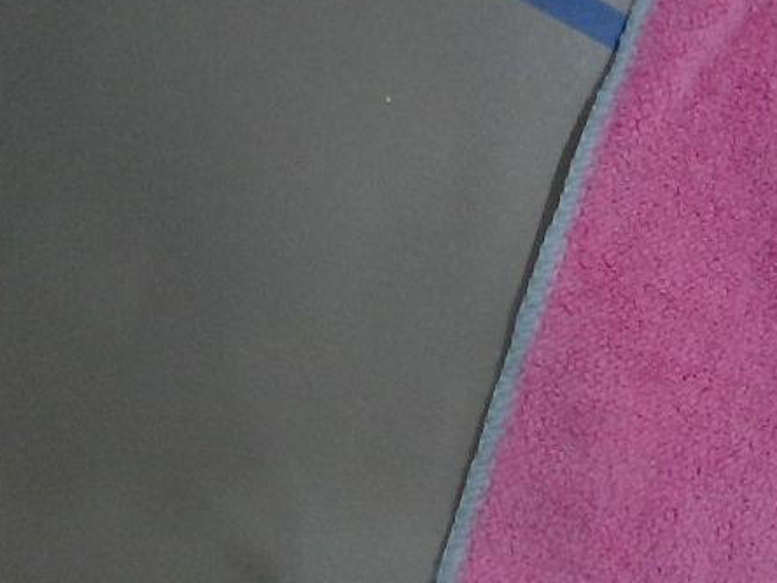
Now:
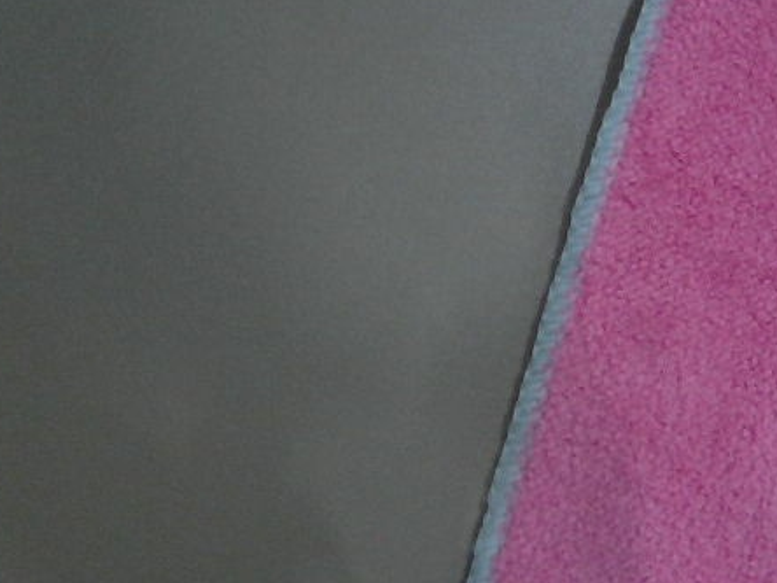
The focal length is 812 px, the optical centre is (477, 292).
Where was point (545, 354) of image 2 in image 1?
[489, 446]
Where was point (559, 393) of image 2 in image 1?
[501, 481]
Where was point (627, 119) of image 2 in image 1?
[566, 236]
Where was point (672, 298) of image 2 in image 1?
[605, 394]
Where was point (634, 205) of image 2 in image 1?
[572, 312]
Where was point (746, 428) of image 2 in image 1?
[669, 510]
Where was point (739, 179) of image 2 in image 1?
[666, 287]
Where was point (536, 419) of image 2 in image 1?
[480, 505]
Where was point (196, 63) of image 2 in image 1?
[182, 191]
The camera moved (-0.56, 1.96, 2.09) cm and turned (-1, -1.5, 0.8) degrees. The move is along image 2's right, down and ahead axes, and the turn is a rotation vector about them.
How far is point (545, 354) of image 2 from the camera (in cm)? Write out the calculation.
Match in image 1: (489, 446)
Lens distortion: small
With the camera's turn undone = (489, 446) rotated by (1, 1.5, -0.8) degrees = (512, 431)
Disparity in y = 431 - 354 = 77 px
Pixels from centre = 431 - 292 = 139 px
Depth = (focal length * move down - pixels from centre * move ahead) / disparity = (812 * 1.96 - 139 * 2.09) / 77 = (1591.52 - 290.51) / 77 = 1301.01 / 77 = 16.9 cm
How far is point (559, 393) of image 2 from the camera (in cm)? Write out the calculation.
Match in image 1: (501, 481)
Lens distortion: small
With the camera's turn undone = (501, 481) rotated by (1, 1.5, -0.8) degrees = (525, 466)
Disparity in y = 466 - 393 = 73 px
Pixels from centre = 466 - 292 = 174 px
Depth = (focal length * move down - pixels from centre * move ahead) / disparity = (812 * 1.96 - 174 * 2.09) / 73 = (1591.52 - 363.66) / 73 = 1227.86 / 73 = 16.8 cm
